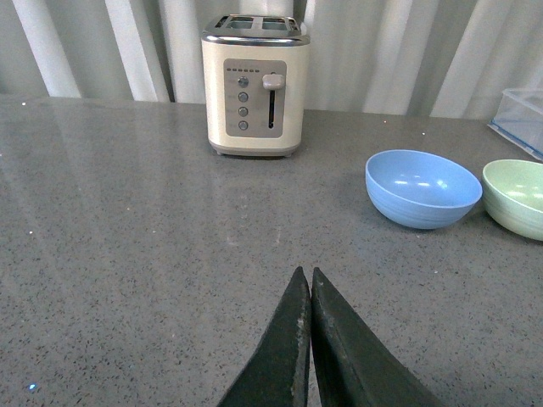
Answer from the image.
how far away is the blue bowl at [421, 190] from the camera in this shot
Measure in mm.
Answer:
462 mm
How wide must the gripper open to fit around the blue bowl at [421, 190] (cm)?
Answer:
13 cm
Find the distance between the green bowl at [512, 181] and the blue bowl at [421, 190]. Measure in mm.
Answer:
130 mm
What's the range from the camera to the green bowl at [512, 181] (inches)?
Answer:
18 in
